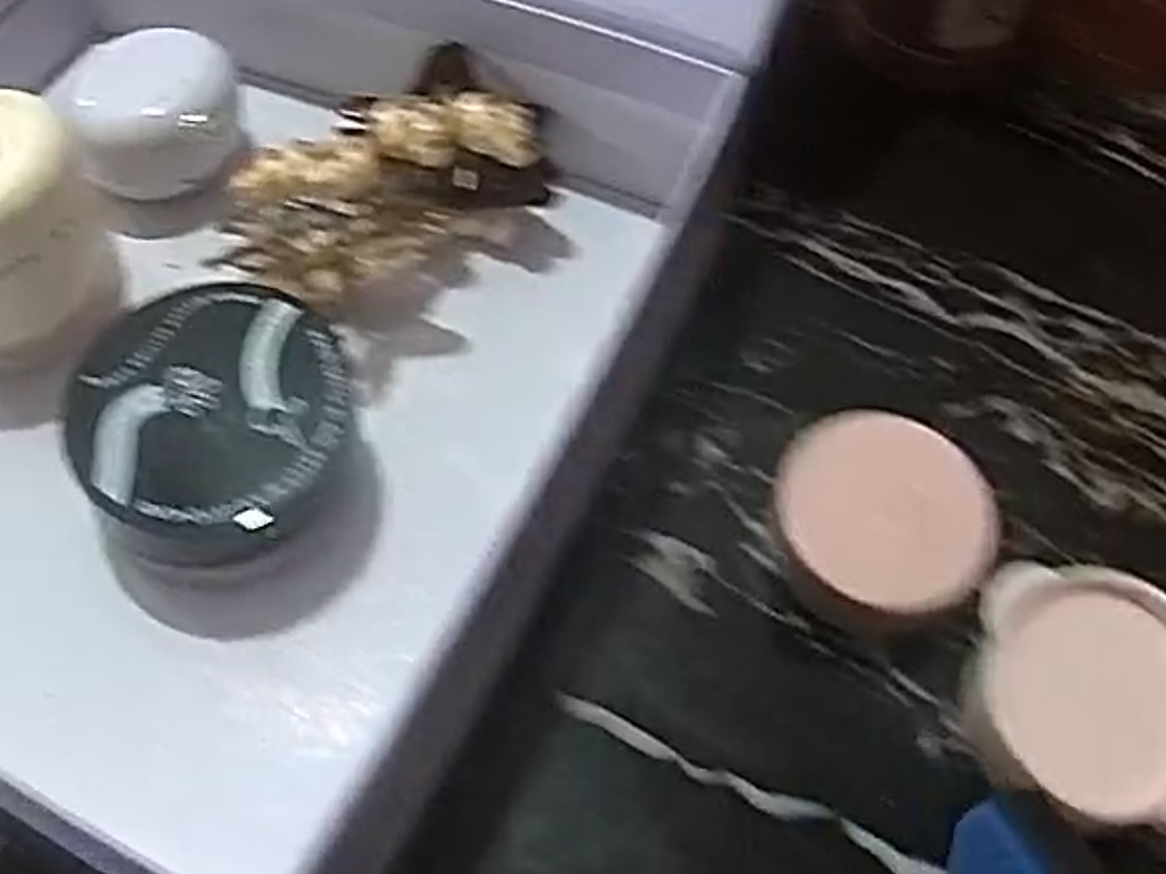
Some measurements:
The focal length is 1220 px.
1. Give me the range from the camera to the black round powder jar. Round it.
26 cm
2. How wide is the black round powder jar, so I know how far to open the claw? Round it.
7 cm
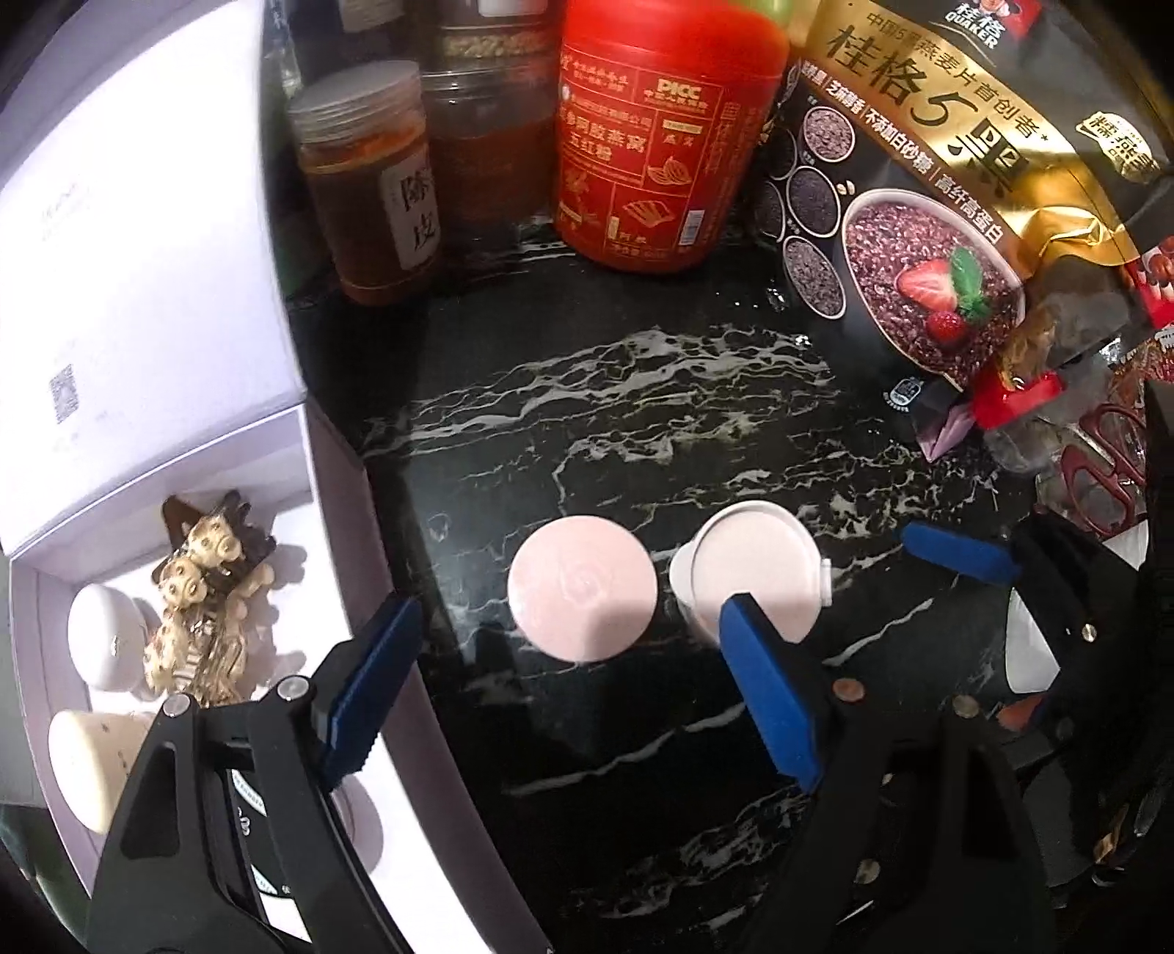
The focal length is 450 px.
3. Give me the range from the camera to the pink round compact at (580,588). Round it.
15 cm
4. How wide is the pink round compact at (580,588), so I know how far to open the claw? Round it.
5 cm
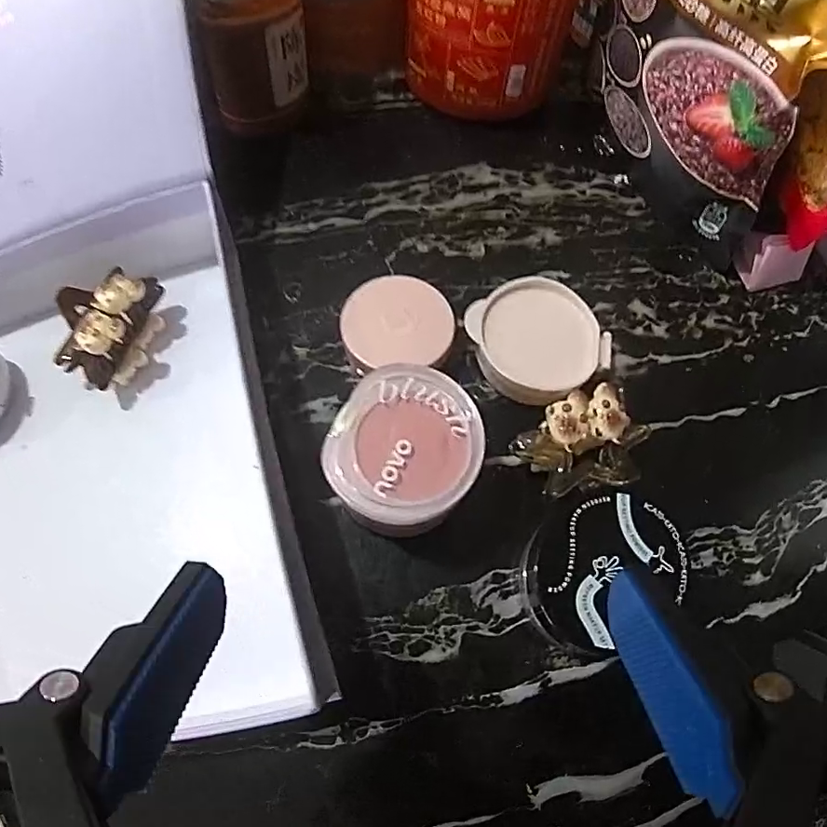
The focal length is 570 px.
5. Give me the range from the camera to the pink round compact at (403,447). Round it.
19 cm
